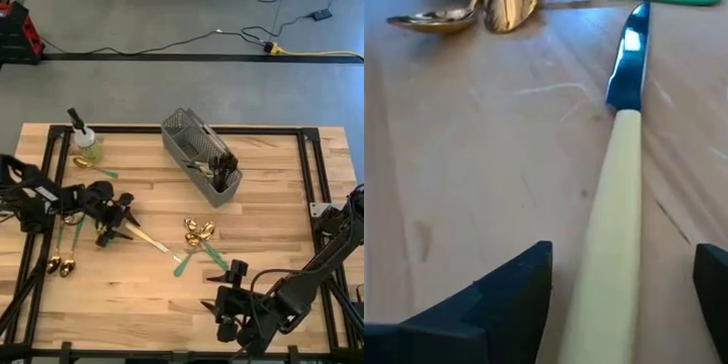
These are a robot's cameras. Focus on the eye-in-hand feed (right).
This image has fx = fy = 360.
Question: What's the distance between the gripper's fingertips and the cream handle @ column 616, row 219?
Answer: 0.015 m

